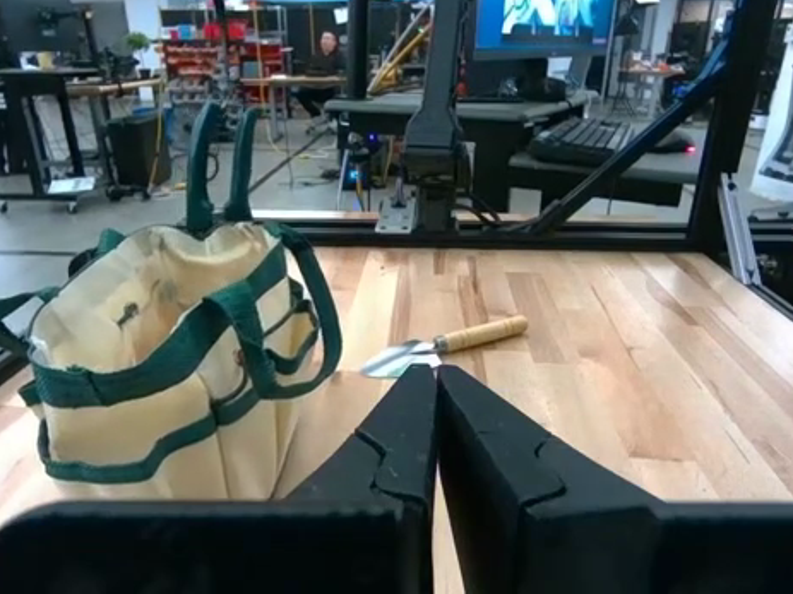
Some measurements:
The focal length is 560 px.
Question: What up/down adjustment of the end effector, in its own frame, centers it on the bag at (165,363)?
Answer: down: 52 mm

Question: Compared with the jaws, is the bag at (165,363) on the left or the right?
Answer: left

